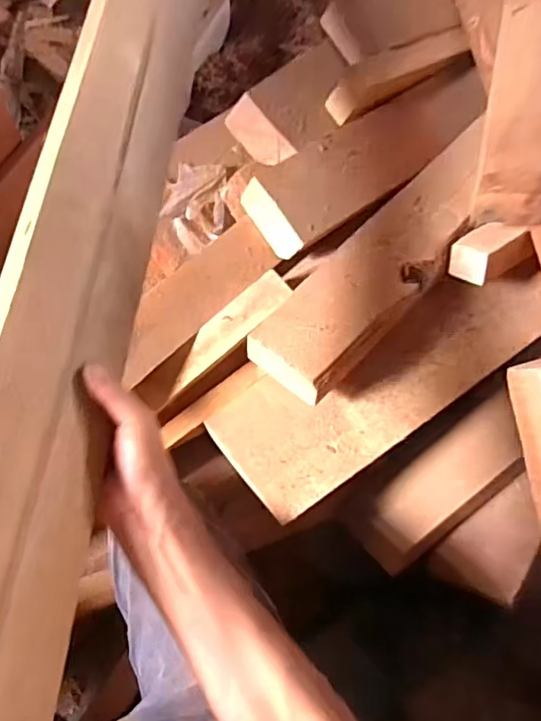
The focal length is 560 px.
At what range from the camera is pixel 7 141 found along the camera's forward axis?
92.0 centimetres

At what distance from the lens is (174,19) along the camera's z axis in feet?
2.075

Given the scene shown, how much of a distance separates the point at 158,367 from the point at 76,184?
29.6cm

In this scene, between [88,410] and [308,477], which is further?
[308,477]

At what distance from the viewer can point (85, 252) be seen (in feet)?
1.490

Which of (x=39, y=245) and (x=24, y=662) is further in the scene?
(x=39, y=245)

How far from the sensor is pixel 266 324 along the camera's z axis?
28.45 inches

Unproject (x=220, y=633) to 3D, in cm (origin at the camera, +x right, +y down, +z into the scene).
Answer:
(-4.1, 19.7, 38.2)

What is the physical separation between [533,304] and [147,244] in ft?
1.819

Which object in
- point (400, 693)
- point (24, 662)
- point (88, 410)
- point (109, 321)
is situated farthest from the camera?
point (400, 693)

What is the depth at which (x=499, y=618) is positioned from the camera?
83.3cm

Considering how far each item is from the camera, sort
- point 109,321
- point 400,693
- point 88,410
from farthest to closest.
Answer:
point 400,693 > point 109,321 > point 88,410

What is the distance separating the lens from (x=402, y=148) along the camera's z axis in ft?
3.229

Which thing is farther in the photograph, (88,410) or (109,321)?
(109,321)

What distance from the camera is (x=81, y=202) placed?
466mm

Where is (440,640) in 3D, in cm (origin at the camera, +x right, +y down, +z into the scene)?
(22.8, 42.0, 85.7)

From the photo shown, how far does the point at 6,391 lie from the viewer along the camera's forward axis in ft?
1.195

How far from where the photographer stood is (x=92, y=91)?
507mm

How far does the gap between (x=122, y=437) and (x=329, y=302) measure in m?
0.390

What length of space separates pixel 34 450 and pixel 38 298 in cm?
12.0

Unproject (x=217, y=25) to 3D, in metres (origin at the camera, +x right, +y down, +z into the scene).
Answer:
(-0.149, -0.697, 1.292)

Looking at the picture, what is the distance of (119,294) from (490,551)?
66.2 cm

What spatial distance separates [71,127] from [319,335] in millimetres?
369
